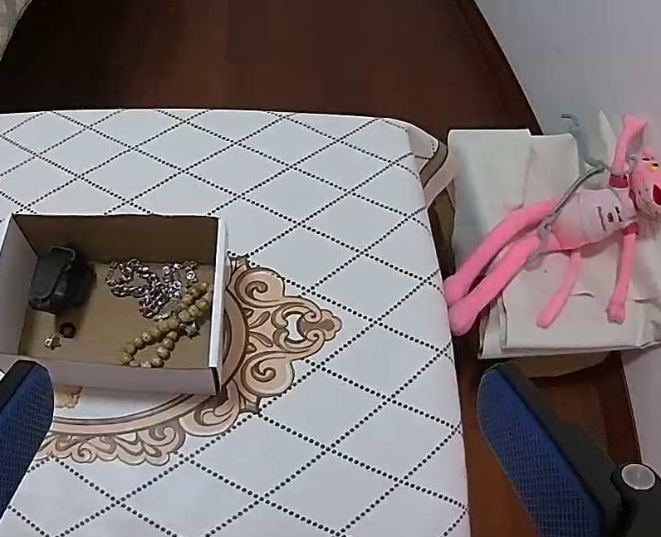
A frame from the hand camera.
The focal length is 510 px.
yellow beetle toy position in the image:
Can't see any yellow beetle toy
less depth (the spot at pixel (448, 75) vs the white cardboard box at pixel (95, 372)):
white cardboard box at pixel (95, 372)
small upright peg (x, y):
Not in this picture
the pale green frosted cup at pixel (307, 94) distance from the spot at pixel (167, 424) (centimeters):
Not in the image
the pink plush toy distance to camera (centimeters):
77.4
